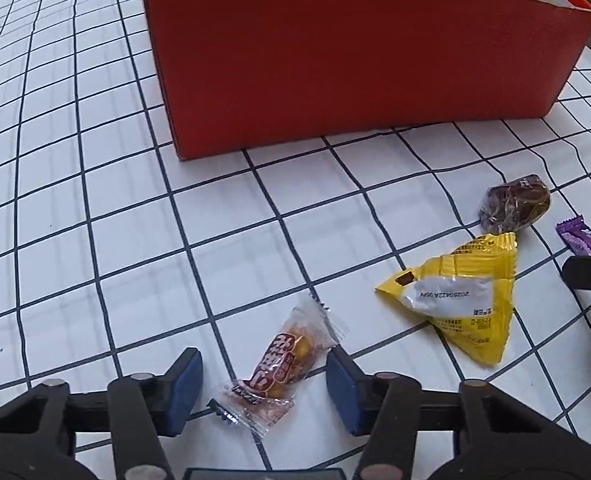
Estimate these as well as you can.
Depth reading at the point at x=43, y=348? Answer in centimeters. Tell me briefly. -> Somewhere near 16 cm.
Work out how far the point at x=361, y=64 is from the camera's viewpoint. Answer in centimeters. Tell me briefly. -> Its depth is about 19 cm.
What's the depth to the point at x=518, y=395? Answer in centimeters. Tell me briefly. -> The depth is 16 cm.
